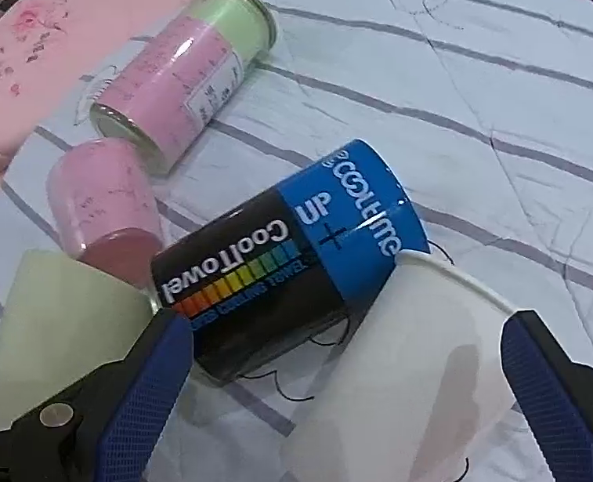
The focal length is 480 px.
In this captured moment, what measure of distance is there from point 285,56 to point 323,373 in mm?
232

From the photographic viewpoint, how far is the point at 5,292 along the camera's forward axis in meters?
0.294

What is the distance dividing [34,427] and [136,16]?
947 mm

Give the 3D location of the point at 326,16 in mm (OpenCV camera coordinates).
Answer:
(21, -175, 350)

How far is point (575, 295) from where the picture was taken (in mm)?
190

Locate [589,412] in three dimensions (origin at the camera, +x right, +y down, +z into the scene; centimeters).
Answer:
(5.2, 3.3, 7.2)

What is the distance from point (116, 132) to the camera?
27.7 cm

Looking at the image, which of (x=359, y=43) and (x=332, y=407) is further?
(x=359, y=43)

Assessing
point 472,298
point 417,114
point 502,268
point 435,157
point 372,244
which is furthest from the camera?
point 417,114

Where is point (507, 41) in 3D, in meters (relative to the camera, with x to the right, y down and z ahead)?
(0.141, -0.133, 0.283)

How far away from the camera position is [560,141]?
0.765 feet

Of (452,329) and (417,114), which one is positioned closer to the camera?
(452,329)

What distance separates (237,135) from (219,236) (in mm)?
133

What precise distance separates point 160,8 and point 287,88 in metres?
0.703

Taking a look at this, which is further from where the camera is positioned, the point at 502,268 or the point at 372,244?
the point at 502,268

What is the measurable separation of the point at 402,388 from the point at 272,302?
6.2 cm

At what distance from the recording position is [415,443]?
13.8cm

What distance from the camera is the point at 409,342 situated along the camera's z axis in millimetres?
144

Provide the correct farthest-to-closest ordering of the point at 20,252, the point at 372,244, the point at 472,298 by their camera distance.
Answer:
the point at 20,252 → the point at 372,244 → the point at 472,298

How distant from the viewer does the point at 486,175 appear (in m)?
0.238

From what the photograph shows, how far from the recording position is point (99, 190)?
0.238 metres

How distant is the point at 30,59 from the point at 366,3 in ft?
2.624

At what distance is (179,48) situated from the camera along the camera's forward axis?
0.276m
